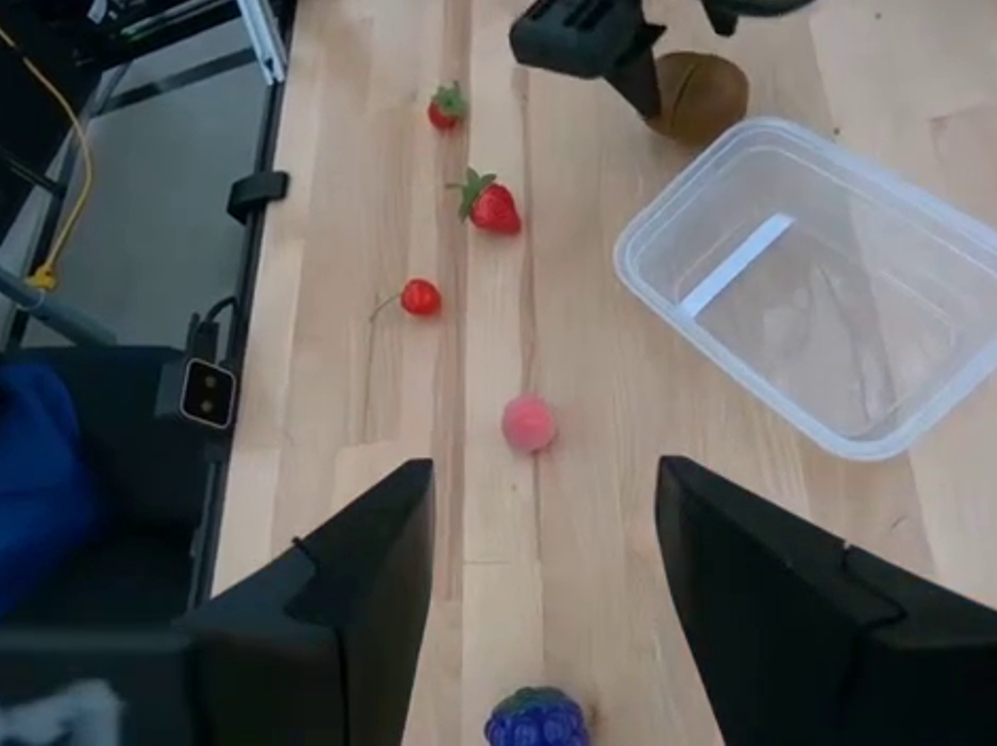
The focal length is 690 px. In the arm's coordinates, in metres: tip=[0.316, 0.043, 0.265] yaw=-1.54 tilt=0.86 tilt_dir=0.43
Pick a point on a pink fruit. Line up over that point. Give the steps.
Pink fruit: at (529, 420)
Where the gripper would land: (725, 613)
Error right in the picture ~ -0.091 m
Error up in the picture ~ 0.105 m
Picture right, in the arm's axes = (cos(yaw), sin(yaw)) = (cos(-1.54), sin(-1.54)) = (0.031, -1.000)
Picture up, in the arm's axes = (-sin(yaw), cos(yaw)) = (1.000, 0.031)
Move = error right * picture right + error up * picture up = -0.091 * (0.031, -1.000) + 0.105 * (1.000, 0.031) = (0.102, 0.094) m
Target = tip + move = (0.316, 0.043) + (0.102, 0.094) = (0.418, 0.137) m
Length of the move = sqrt(0.102**2 + 0.094**2) = 0.139 m
Lined up before moving (within 0.02 m)? 0.139 >= 0.02, so no
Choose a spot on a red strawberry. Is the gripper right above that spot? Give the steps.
Red strawberry: at (486, 198)
Where the gripper would land: (725, 613)
Error right in the picture ~ -0.111 m
Error up in the picture ~ 0.258 m
Picture right, in the arm's axes = (cos(yaw), sin(yaw)) = (cos(-1.54), sin(-1.54)) = (0.031, -1.000)
Picture up, in the arm's axes = (-sin(yaw), cos(yaw)) = (1.000, 0.031)
Move = error right * picture right + error up * picture up = -0.111 * (0.031, -1.000) + 0.258 * (1.000, 0.031) = (0.255, 0.119) m
Target = tip + move = (0.316, 0.043) + (0.255, 0.119) = (0.571, 0.162) m
Length of the move = sqrt(0.255**2 + 0.119**2) = 0.281 m
Lined up (within 0.02 m)? 0.281 >= 0.02, so no
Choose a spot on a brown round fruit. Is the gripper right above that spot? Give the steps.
Brown round fruit: at (703, 81)
Where the gripper would land: (725, 613)
Error right in the picture ~ 0.032 m, ignoring height (the point only appears left of the landing spot because of the viewpoint)
Error up in the picture ~ 0.288 m
Picture right, in the arm's axes = (cos(yaw), sin(yaw)) = (cos(-1.54), sin(-1.54)) = (0.031, -1.000)
Picture up, in the arm's axes = (-sin(yaw), cos(yaw)) = (1.000, 0.031)
Move = error right * picture right + error up * picture up = 0.032 * (0.031, -1.000) + 0.288 * (1.000, 0.031) = (0.289, -0.023) m
Target = tip + move = (0.316, 0.043) + (0.289, -0.023) = (0.605, 0.020) m
Length of the move = sqrt(0.289**2 + (-0.023)**2) = 0.290 m
Lined up (within 0.02 m)? 0.290 >= 0.02, so no
